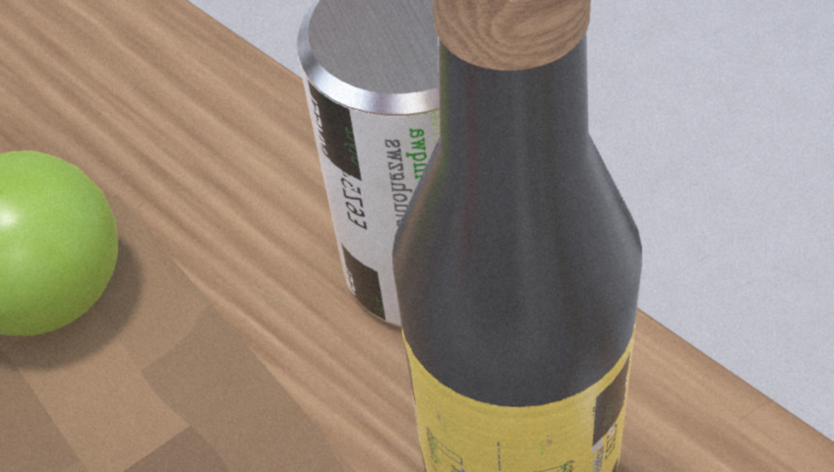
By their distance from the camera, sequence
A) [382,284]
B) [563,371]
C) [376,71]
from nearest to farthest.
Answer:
[563,371] → [376,71] → [382,284]

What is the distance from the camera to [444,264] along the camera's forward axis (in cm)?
27.4

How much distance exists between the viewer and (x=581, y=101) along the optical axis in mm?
246

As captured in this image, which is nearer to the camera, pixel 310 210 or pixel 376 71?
pixel 376 71

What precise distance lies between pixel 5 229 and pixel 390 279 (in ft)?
0.43

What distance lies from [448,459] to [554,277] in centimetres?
8.7

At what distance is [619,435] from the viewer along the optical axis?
0.34m

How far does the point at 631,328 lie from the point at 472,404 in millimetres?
43

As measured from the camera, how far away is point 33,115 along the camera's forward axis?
53.1 centimetres

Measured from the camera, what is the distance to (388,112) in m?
0.35

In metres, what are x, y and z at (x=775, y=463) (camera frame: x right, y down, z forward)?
(0.118, 0.075, 0.408)

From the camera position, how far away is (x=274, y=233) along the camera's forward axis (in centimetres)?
48.2

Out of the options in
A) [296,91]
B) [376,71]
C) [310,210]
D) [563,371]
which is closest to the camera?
[563,371]

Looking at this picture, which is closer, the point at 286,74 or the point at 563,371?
the point at 563,371

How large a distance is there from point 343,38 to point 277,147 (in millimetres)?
146

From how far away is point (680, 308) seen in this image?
1288mm

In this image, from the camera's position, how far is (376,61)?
1.189 ft

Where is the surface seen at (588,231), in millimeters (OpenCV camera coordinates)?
(37, -1, 268)

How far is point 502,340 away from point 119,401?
208 mm

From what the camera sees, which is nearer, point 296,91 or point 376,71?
point 376,71

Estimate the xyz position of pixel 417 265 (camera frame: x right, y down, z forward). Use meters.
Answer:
(0.000, 0.007, 0.282)

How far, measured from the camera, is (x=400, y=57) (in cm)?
36.3

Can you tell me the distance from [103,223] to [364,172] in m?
0.11
